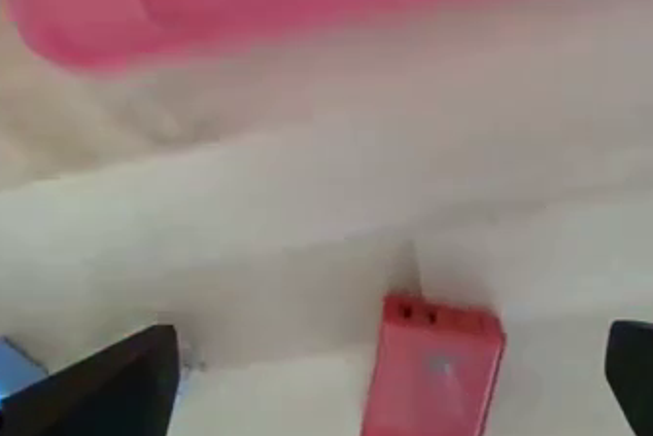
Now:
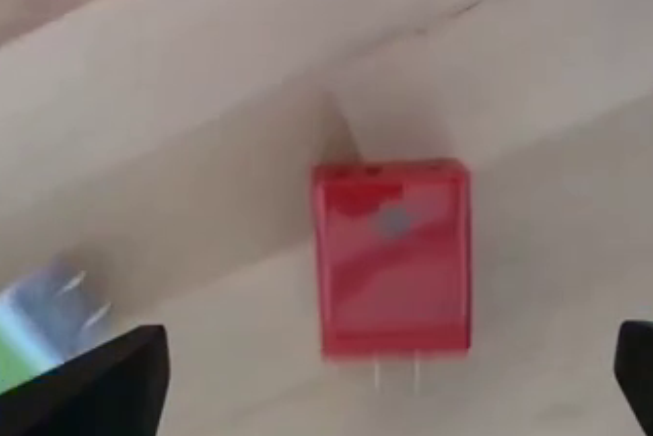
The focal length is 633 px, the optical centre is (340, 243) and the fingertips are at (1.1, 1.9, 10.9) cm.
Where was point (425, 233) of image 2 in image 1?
[461, 375]
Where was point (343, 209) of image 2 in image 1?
[402, 340]
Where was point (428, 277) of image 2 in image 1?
[453, 407]
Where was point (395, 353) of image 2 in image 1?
out of view
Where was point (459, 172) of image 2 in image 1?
[498, 334]
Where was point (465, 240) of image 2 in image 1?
[490, 388]
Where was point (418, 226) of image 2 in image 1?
[457, 369]
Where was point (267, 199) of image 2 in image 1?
[341, 309]
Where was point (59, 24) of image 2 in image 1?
[214, 147]
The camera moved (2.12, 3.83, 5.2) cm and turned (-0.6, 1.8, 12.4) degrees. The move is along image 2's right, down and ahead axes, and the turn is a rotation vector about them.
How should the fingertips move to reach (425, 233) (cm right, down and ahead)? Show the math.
In image 1: (461, 375)
Lens distortion: small
Corrected for the turn = (461, 375) rotated by (0.6, -1.8, -12.4) degrees = (465, 341)
Parallax in y = 341 - 233 = 108 px
Pixels from centre = 341 - 243 = 98 px
Depth = (focal length · move down - pixels from centre · move ahead) / parallax = (633 · 3.83 - 98 · 5.2) / 108 = (2424.39 - 509.6) / 108 = 1914.79 / 108 = 17.7 cm
Right of the camera = (x - centre x) · depth / focal length = (425 - 340) · 17.7 / 633 = 2.4 cm
Down from the camera = (y - centre y) · depth / focal length = (233 - 243) · 17.7 / 633 = -0.3 cm
Offset = (right, down, depth) - fingertips = (2.4, -0.3, 17.7) - (1.1, 1.9, 10.9) = (1.3, -2.2, 6.8) cm
If I closed now, would that point be between the fingertips? no
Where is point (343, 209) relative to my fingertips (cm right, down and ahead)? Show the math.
In image 1: (402, 340)
Lens distortion: small
Corrected for the turn = (402, 340) rotated by (0.6, -1.8, -12.4) degrees = (401, 320)
Parallax in y = 320 - 209 = 111 px
Pixels from centre = 320 - 243 = 77 px
Depth = (focal length · move down - pixels from centre · move ahead) / parallax = (633 · 3.83 - 77 · 5.2) / 111 = (2424.39 - 400.4) / 111 = 2023.99 / 111 = 18.2 cm
Right of the camera = (x - centre x) · depth / focal length = (343 - 340) · 18.2 / 633 = 0.1 cm
Down from the camera = (y - centre y) · depth / focal length = (209 - 243) · 18.2 / 633 = -1.0 cm
Offset = (right, down, depth) - fingertips = (0.1, -1.0, 18.2) - (1.1, 1.9, 10.9) = (-1.0, -2.9, 7.3) cm
If I closed now, would that point be between the fingertips? no
